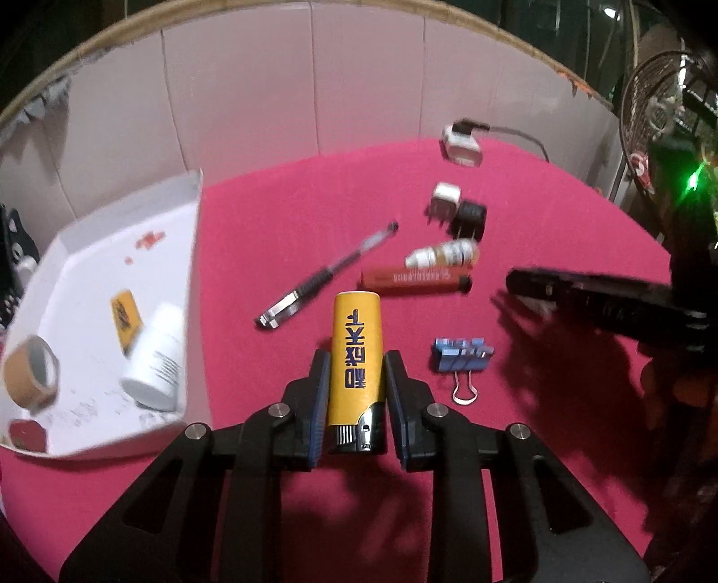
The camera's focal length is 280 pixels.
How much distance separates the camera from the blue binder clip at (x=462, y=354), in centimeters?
14.3 cm
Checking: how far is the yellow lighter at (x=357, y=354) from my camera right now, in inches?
4.6 in
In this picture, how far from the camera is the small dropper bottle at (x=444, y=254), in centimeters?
19.6 cm
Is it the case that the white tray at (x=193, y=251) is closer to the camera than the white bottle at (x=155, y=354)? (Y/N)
N
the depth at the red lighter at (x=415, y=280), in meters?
0.187 m
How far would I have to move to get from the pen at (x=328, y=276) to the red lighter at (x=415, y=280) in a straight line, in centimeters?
6.2 cm
